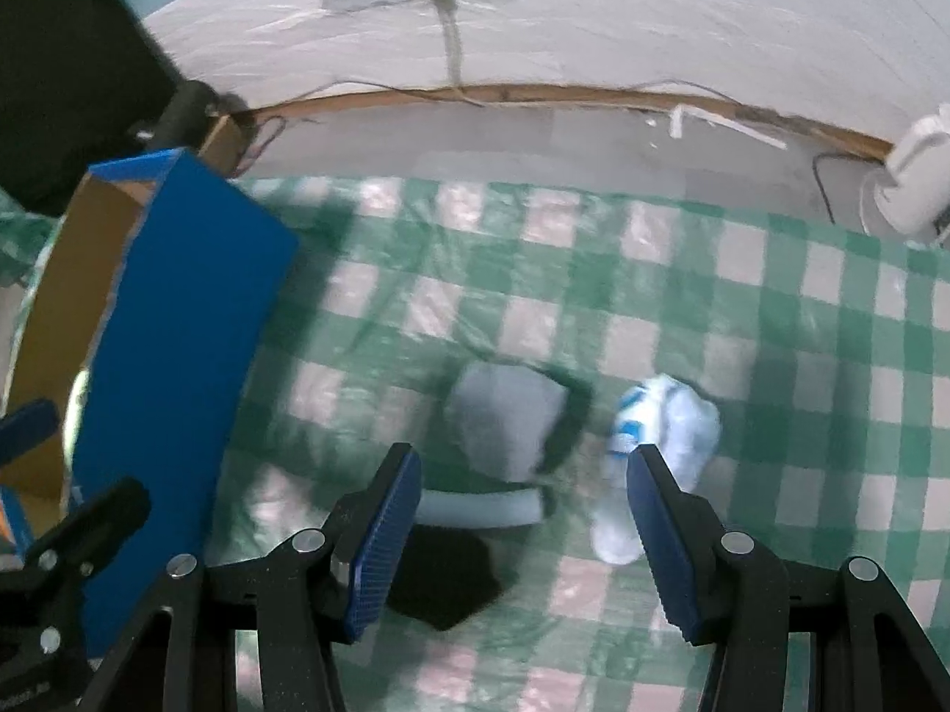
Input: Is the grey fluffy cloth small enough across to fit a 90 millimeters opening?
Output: yes
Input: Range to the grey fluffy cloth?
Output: approx. 202 millimeters
